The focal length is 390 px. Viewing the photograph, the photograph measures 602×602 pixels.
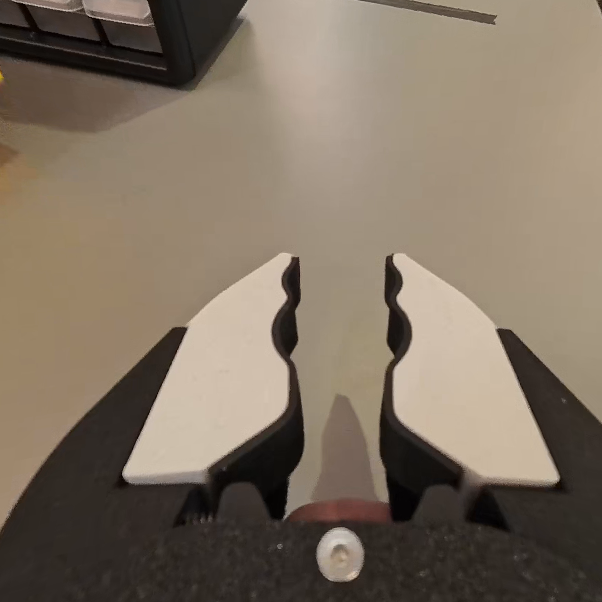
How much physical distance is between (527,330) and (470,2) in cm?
44.1

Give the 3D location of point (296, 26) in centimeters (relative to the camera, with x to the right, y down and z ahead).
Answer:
(-0.2, -28.3, 38.9)

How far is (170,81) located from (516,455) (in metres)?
0.357

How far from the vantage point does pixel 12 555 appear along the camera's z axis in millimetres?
59

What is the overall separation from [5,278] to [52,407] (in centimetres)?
8.7

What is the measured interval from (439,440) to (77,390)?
0.187m

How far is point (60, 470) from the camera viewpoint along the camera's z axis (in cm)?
6.9

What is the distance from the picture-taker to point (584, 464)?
0.196ft

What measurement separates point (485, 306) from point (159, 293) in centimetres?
18.8

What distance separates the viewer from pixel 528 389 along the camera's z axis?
73 millimetres

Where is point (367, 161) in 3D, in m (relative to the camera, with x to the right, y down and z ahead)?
(0.052, -0.106, 0.284)

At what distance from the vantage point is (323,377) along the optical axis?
0.199 meters

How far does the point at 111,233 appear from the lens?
25.0 centimetres

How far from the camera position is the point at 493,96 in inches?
12.95

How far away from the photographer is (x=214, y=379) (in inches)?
3.24

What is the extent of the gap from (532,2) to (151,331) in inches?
22.54

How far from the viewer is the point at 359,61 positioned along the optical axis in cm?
35.6

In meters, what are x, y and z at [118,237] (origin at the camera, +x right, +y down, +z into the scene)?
(-0.109, -0.040, 0.249)
